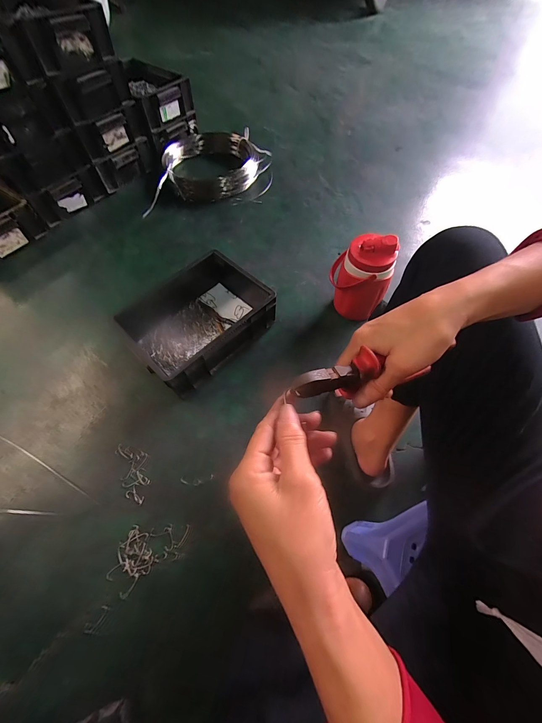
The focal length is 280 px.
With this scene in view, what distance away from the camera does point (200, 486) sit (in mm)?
586

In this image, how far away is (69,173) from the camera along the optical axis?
0.952 m

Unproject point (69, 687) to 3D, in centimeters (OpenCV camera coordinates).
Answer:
(-31.6, 51.1, 44.3)

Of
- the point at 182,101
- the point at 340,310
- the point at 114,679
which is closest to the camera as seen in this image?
the point at 114,679

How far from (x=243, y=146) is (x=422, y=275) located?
1.129 m

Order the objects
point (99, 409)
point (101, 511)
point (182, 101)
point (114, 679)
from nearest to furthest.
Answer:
point (114, 679)
point (101, 511)
point (99, 409)
point (182, 101)

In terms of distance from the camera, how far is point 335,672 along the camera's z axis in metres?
0.141

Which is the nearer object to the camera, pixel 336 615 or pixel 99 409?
pixel 336 615

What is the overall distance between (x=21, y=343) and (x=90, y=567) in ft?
2.052

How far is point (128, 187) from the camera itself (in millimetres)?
1110

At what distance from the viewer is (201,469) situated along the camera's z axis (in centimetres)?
60.2

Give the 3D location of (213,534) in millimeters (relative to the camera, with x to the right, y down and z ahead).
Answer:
(-111, 332, 541)

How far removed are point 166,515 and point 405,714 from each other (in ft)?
1.700

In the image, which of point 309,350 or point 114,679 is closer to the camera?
point 114,679

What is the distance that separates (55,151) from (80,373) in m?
0.736

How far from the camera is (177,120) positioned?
3.788 feet

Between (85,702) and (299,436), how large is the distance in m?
0.609

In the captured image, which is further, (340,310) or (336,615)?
(340,310)

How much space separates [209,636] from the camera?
469mm

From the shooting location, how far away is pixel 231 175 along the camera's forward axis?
1.074 metres

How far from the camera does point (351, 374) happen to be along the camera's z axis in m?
0.235

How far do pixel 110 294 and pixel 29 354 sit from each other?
0.278 meters

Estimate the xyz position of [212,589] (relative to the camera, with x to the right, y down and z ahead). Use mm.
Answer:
(-103, 402, 499)
